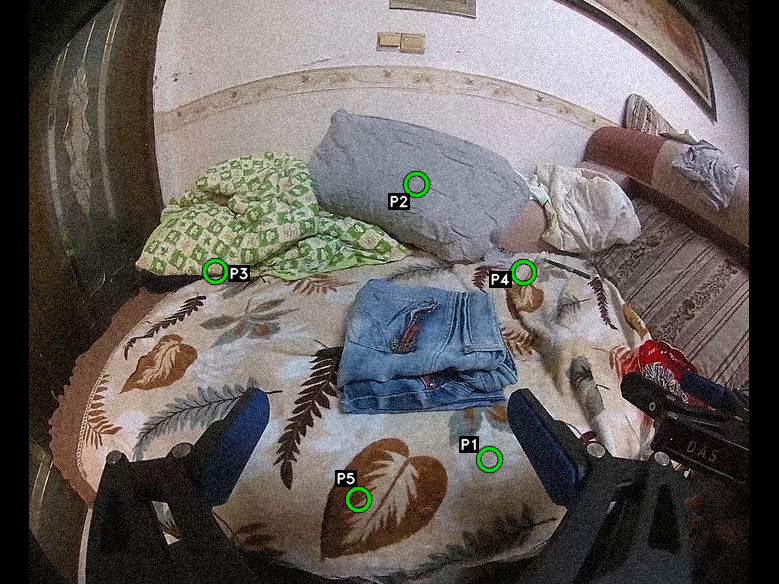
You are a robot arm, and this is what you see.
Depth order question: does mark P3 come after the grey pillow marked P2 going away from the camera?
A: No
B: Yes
A: No

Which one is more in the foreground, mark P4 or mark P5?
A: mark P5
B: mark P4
A: mark P5

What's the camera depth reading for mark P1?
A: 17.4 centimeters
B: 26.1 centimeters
B: 26.1 centimeters

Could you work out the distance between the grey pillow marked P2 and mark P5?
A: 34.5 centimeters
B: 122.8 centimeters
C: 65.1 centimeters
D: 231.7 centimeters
C: 65.1 centimeters

